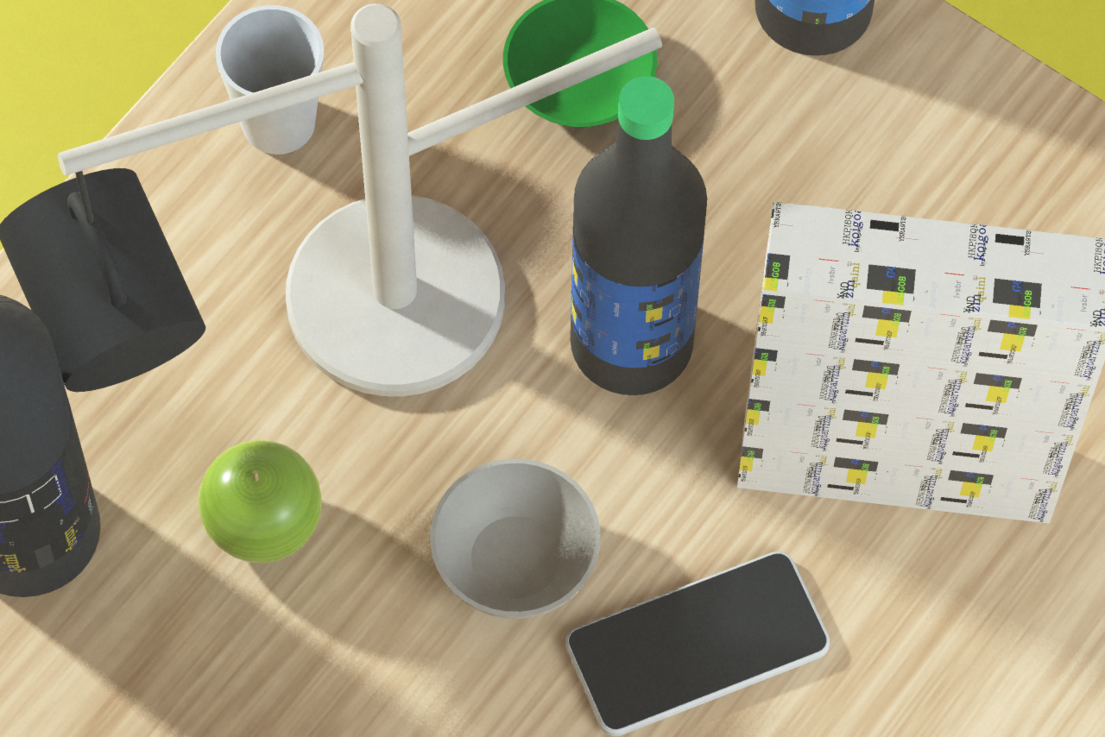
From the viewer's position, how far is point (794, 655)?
7.085ft

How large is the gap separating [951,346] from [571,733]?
0.339 metres

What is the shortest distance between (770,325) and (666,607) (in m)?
0.240

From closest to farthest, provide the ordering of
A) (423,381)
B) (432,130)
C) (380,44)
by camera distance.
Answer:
(380,44) < (432,130) < (423,381)

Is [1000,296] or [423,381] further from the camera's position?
[423,381]

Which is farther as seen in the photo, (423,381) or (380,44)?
(423,381)

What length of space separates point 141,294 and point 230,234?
0.806 ft

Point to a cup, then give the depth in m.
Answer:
(268, 62), 2.295 m

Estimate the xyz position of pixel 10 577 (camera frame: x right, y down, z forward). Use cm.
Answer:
(-31.8, 12.3, 215.3)

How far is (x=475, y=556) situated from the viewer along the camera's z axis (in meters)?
2.189

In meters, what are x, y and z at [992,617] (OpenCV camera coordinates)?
(0.261, 0.148, 2.179)

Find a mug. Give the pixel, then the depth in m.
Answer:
(101, 280), 2.041 m

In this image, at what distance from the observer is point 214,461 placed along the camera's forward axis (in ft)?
7.106

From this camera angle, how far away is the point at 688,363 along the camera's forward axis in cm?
224.8

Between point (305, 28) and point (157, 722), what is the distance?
436 millimetres

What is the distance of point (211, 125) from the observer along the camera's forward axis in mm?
1967

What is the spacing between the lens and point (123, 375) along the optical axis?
2.103m

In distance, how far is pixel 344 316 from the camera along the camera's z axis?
2.245 m

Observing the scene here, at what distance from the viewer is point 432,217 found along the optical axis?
227.4 centimetres
